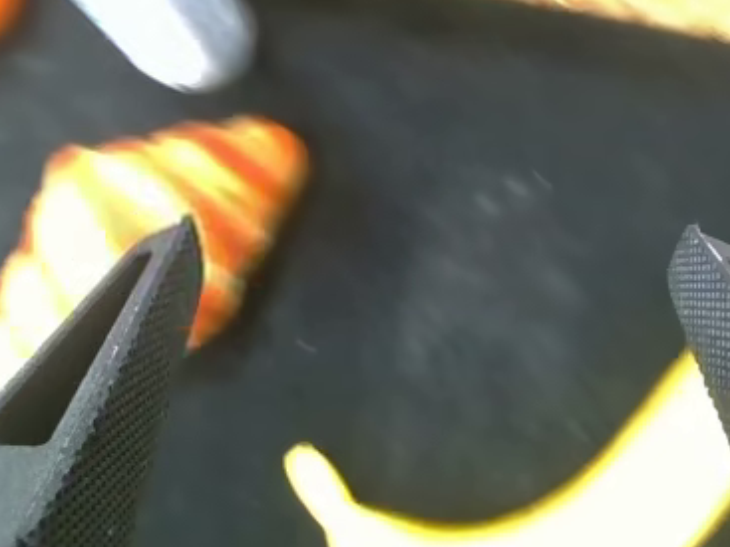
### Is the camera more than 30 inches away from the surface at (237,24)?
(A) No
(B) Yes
A

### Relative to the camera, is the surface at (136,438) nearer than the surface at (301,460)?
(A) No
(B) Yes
B

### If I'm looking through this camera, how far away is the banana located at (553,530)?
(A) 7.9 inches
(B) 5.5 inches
A

